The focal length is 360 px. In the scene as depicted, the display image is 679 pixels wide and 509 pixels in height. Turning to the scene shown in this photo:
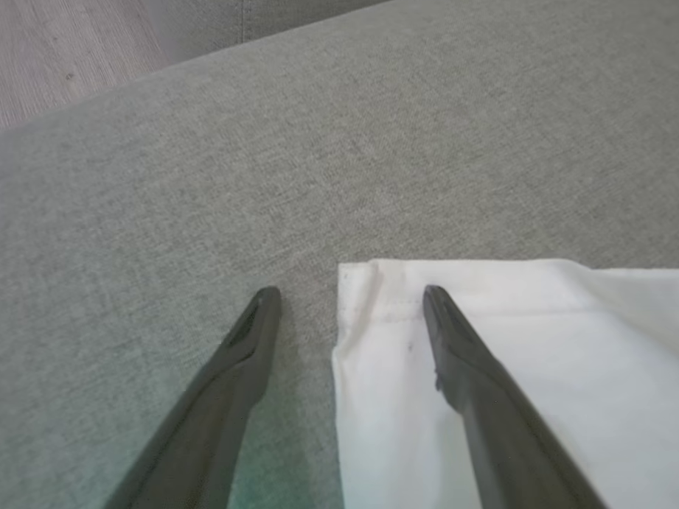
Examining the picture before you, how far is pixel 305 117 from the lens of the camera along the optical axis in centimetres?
12.5

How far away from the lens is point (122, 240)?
4.12 inches

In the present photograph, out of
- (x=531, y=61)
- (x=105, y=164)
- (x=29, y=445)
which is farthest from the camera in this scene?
(x=531, y=61)

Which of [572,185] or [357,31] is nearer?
[572,185]

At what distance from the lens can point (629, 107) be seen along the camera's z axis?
0.14m

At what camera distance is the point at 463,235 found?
0.366 feet

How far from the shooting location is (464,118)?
0.13 meters

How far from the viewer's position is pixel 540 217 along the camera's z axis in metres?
0.12

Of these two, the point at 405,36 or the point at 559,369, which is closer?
the point at 559,369

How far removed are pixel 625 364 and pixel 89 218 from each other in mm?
162

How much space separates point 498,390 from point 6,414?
0.384 feet

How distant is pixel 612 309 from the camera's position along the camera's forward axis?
10.4 centimetres

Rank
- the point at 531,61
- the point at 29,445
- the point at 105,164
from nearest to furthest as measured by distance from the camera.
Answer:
the point at 29,445 < the point at 105,164 < the point at 531,61

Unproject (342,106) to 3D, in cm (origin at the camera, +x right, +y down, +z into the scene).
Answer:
(0.1, -5.1, 12.7)

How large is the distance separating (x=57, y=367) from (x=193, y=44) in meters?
0.25

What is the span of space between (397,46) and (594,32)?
9.1cm

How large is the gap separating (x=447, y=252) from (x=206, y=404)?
0.08m

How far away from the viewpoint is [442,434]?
0.09 m

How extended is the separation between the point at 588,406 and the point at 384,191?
0.09 meters

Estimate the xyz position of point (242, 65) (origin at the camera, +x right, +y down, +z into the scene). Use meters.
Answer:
(-0.036, -0.069, 0.135)

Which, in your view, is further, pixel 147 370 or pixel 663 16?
pixel 663 16

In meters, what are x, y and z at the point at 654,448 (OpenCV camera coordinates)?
(0.086, 0.053, 0.090)

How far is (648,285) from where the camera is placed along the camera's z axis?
109 mm
